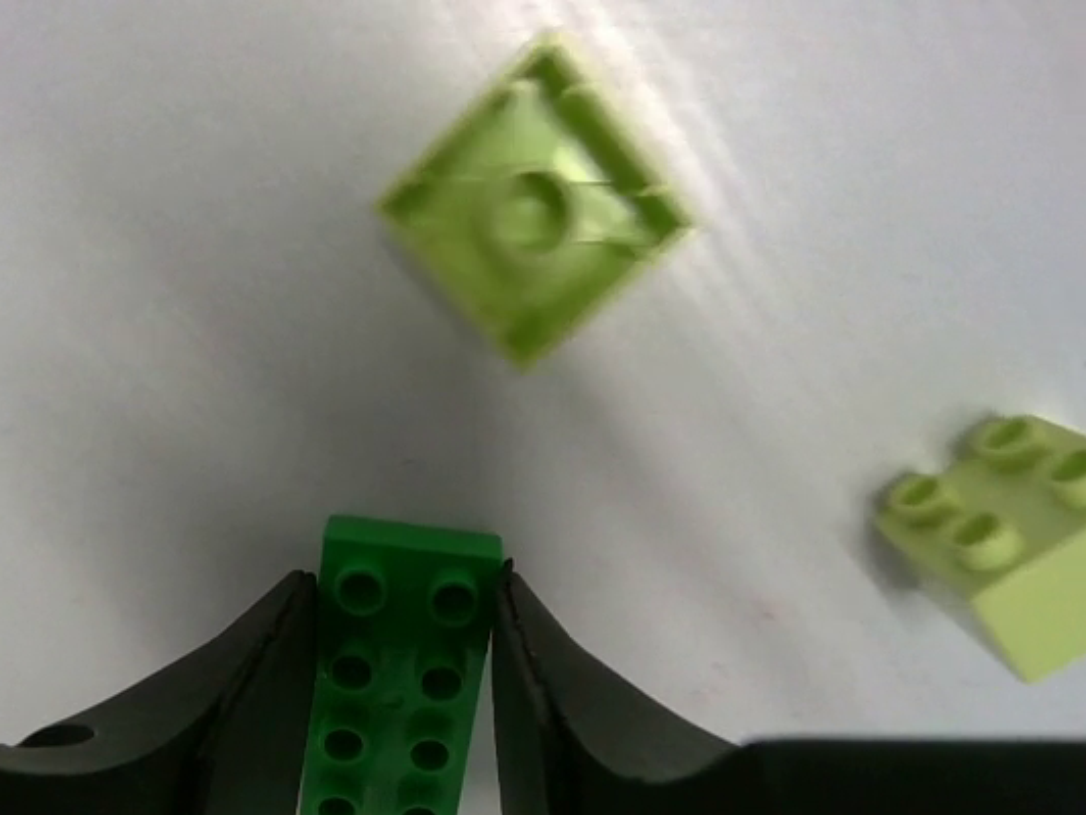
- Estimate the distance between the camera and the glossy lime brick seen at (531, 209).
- 110 mm
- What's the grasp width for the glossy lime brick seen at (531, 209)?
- 32 mm
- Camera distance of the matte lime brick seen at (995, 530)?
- 122 mm
